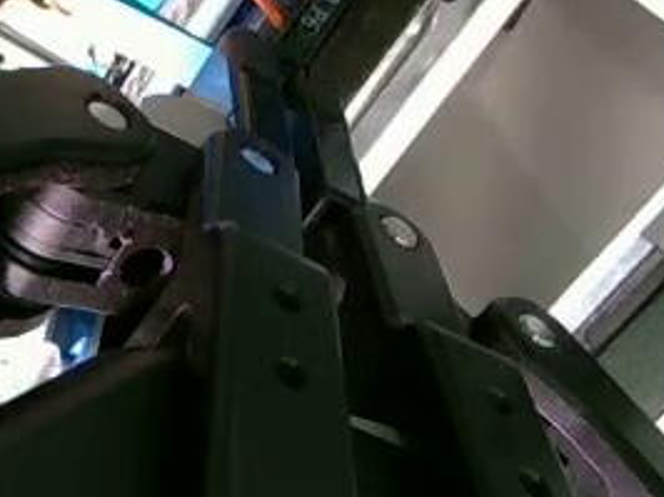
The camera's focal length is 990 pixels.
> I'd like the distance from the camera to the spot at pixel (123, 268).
That's 11.5 cm.
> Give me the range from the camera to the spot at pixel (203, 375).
8.5 cm, roughly.
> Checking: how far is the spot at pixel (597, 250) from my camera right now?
It's 17.7 cm away.
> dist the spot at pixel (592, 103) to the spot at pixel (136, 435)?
Just about 18.4 cm.
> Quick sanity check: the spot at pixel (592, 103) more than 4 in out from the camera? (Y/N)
Y.
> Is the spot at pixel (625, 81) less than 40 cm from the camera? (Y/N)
Y.
